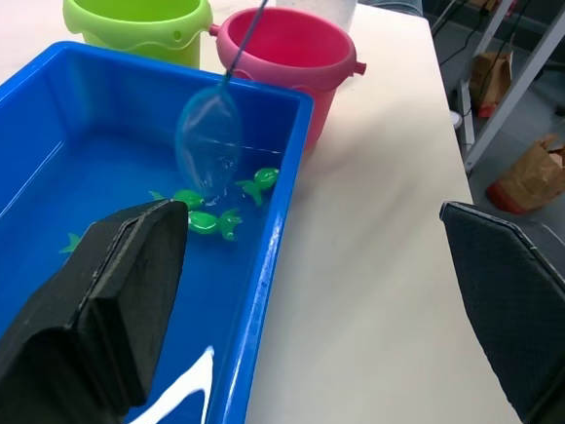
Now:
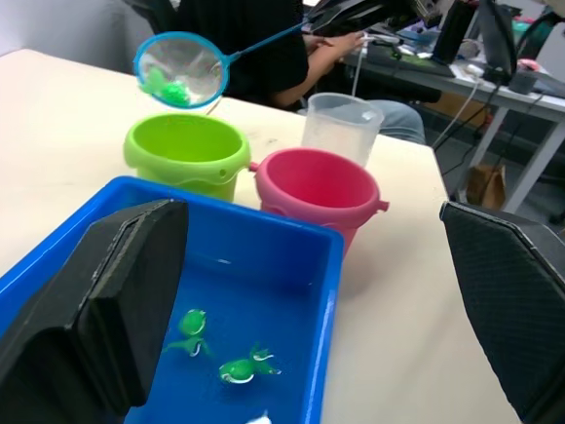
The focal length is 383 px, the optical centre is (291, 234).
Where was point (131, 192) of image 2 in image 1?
[76, 57]
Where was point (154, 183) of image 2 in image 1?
[101, 49]
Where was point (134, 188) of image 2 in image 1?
[79, 54]
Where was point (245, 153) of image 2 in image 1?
[205, 13]
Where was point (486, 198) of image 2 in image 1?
[490, 88]
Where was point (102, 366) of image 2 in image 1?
on the gripper
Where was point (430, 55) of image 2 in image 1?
out of view
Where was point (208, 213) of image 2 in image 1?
[165, 80]
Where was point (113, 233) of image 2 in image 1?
on the gripper
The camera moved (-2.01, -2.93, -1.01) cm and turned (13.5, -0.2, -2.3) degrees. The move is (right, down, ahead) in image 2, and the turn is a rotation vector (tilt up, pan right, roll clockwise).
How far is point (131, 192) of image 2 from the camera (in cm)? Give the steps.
In image 1: (76, 57)
Lens distortion: small
With the camera's turn undone = (76, 57) rotated by (-13.5, 0.2, 2.3) degrees = (99, 150)
Shift in y = 150 - 192 = -42 px
Pixels from centre = 150 - 234 = -84 px
Depth = (focal length × move down - pixels from centre × move ahead) / shift = (383 × (-2.93) - (-84) × (-1.01)) / (-42) = (-1122.19 - 84.84) / (-42) = -1207.03 / (-42) = 28.7 cm
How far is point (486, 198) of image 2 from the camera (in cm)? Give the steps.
In image 1: (490, 88)
Lens distortion: small
With the camera's turn undone = (490, 88) rotated by (-13.5, 0.2, 2.3) degrees = (484, 192)
Shift in y = 192 - 198 = -6 px, too small to triangulate
Depth ≈ 175.5 cm
